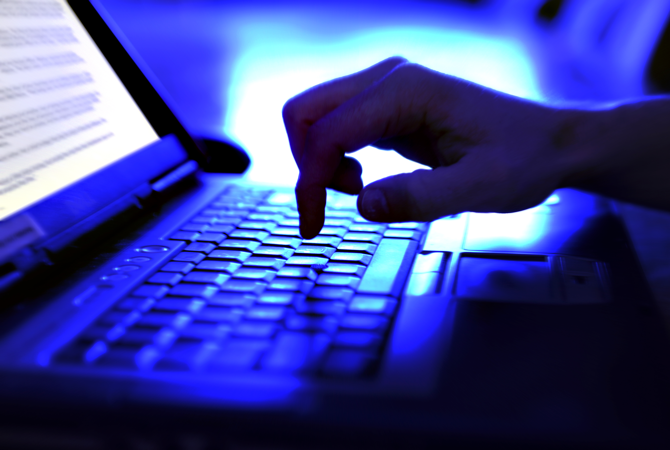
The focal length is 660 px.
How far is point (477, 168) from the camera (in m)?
0.30
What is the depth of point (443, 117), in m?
0.31
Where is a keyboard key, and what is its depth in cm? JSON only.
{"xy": [295, 351], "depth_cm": 24.1}
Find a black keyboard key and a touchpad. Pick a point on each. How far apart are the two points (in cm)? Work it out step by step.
Black keyboard key: at (388, 267), depth ~ 30.6 cm
Touchpad: at (505, 278), depth ~ 29.4 cm
Offset in the image plane ~ 5.1 cm
Depth offset = 30.6 - 29.4 = 1.2 cm
Total distance = sqrt(offset in the image plane**2 + depth offset**2) = sqrt(5.1**2 + 1.2**2) = 5.2 cm
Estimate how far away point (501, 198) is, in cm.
30.4
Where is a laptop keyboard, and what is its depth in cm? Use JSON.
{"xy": [260, 295], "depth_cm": 28.0}
